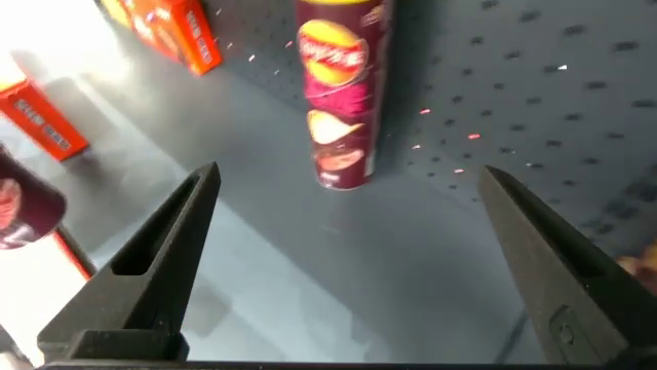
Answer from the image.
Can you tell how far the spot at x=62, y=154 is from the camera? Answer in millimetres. It's 399 mm away.
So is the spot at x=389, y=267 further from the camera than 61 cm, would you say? No.
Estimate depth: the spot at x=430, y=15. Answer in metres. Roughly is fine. Somewhere near 0.23 m.
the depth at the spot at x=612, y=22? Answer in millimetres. Its depth is about 170 mm.
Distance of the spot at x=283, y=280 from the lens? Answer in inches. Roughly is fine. 12 in or so.
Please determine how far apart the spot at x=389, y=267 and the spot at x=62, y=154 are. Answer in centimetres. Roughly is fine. About 40 cm, straight-line.
